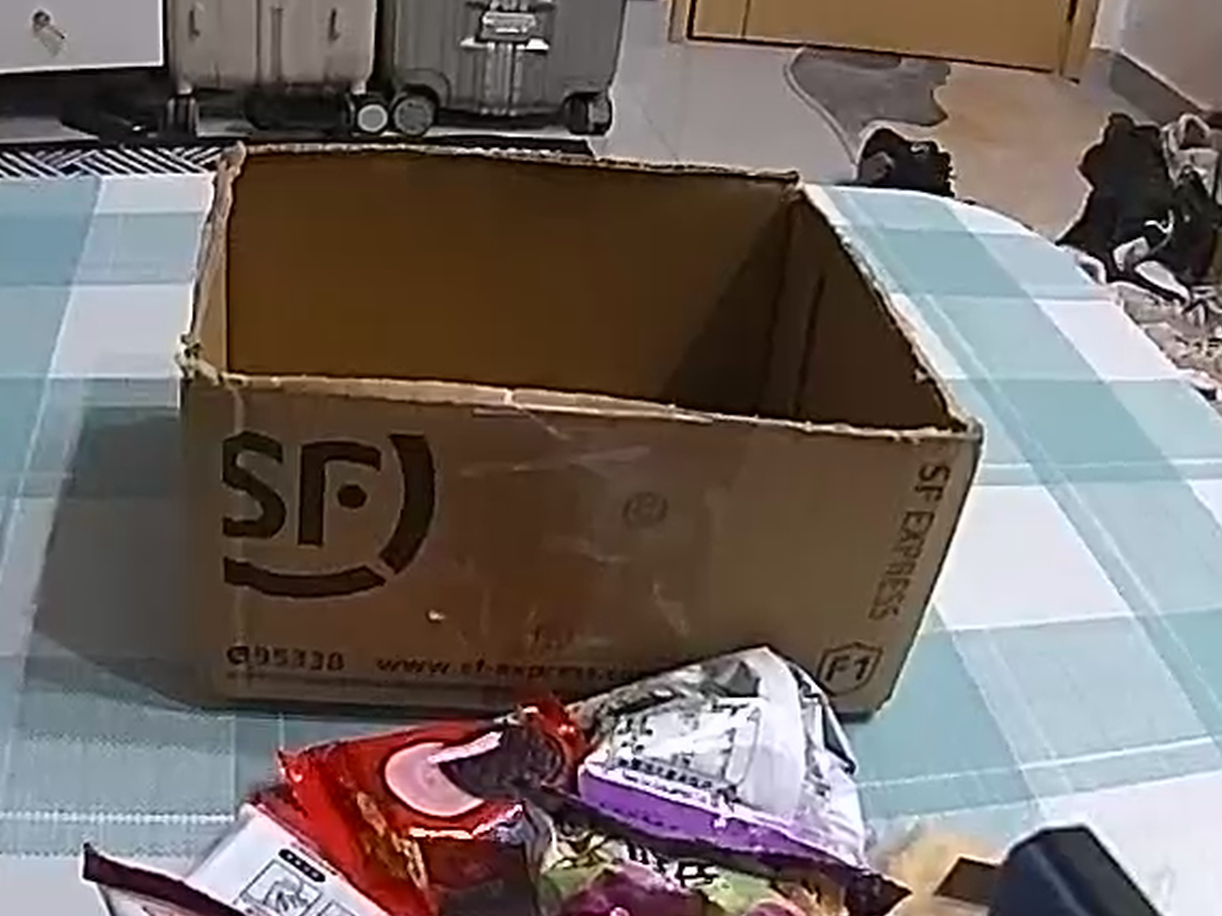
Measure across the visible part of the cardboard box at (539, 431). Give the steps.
Real span ≈ 20.9 cm
Endpoints: (182, 418), (978, 448)
Apparent span = √((978 - 182)² + (448 - 418)²) = 797 px
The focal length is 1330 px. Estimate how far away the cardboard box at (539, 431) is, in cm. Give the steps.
Distance from the camera = focal length · real span / apparent span = 1330 · 20.9 / 797 = 34.9 cm
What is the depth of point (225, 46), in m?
1.891
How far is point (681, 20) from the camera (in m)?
2.571
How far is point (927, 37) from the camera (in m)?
2.665
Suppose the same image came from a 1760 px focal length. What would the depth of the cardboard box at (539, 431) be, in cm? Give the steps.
Distance from the camera = focal length · real span / apparent span = 1760 · 20.9 / 797 = 46.2 cm
